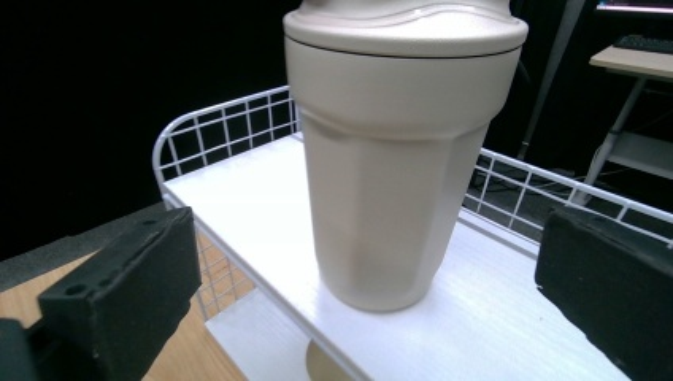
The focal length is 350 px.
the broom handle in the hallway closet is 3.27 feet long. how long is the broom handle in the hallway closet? the broom handle is 3.27 feet long.
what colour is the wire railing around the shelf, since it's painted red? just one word white
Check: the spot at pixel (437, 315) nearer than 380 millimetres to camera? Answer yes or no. Yes
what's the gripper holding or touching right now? nothing, its jaws are open
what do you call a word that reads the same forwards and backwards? a palindrome
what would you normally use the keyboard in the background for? typing on a computer
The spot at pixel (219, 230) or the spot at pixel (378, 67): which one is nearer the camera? The spot at pixel (378, 67)
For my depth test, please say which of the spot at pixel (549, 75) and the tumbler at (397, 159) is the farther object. The spot at pixel (549, 75)
